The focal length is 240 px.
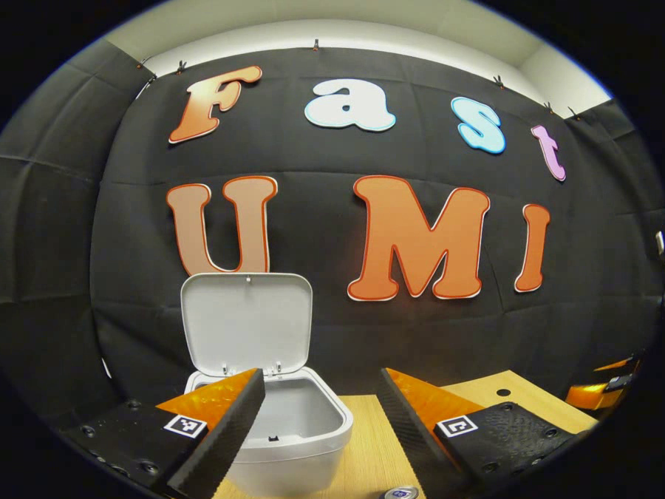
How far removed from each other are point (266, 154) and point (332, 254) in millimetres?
328

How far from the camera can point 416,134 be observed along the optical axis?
54.7 cm

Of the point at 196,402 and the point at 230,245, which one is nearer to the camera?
the point at 196,402

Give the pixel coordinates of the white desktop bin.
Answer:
[297,438]

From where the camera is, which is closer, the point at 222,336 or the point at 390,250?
the point at 222,336

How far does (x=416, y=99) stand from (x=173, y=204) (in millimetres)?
772

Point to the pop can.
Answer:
(398,495)

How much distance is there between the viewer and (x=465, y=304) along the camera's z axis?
571mm

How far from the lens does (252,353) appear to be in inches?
13.95

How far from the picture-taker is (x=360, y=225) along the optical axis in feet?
1.77

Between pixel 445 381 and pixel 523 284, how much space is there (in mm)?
444

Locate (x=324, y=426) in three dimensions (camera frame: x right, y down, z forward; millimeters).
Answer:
(-8, 345, 301)

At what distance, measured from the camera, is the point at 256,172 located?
1.751 feet

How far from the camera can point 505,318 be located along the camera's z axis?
0.58m

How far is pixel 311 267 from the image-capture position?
0.54 meters

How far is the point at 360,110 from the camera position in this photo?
54.4 centimetres

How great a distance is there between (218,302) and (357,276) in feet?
1.07

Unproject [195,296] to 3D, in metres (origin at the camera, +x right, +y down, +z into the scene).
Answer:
(-0.204, 0.078, 0.304)

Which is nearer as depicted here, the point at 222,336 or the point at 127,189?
the point at 222,336
